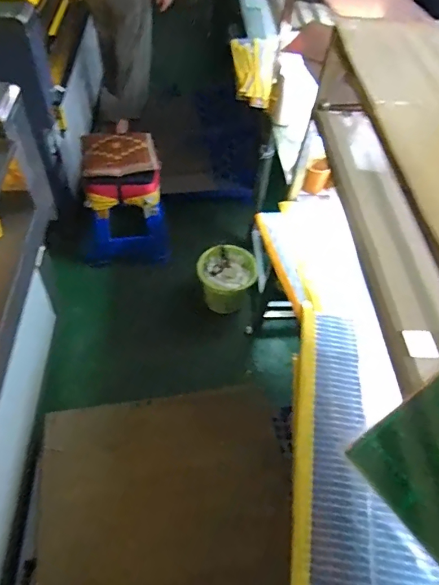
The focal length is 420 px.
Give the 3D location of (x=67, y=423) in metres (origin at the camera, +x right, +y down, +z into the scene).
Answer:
(-0.541, 0.466, 1.504)

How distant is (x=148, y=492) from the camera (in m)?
1.387

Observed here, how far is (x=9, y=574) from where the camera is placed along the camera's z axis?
1.219 m

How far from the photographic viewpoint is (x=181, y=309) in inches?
82.14

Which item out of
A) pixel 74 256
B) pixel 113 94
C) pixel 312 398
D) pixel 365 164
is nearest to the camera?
pixel 312 398

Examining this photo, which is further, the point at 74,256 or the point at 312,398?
the point at 74,256

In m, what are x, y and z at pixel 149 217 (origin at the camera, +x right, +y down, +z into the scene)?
(-0.324, -0.347, 1.964)

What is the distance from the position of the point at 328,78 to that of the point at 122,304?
138.2 cm

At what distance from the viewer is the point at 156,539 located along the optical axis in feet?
4.306

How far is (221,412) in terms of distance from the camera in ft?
4.901

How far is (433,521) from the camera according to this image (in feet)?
2.325

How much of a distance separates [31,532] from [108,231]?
3.935 feet

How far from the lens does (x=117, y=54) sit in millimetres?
2316

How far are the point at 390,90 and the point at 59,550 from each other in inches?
63.10

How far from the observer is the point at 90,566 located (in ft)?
4.250

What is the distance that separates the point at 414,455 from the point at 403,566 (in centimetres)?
20.4

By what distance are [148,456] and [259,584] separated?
511 millimetres

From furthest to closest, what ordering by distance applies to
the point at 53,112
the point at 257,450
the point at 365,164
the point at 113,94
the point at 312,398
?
the point at 113,94
the point at 53,112
the point at 257,450
the point at 365,164
the point at 312,398

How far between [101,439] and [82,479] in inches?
5.37

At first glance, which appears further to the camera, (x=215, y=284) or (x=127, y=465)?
(x=215, y=284)

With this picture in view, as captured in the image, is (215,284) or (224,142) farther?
(224,142)

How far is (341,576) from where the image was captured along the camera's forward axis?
2.484ft

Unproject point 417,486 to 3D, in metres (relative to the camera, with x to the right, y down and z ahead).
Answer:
(0.357, 0.349, 0.762)
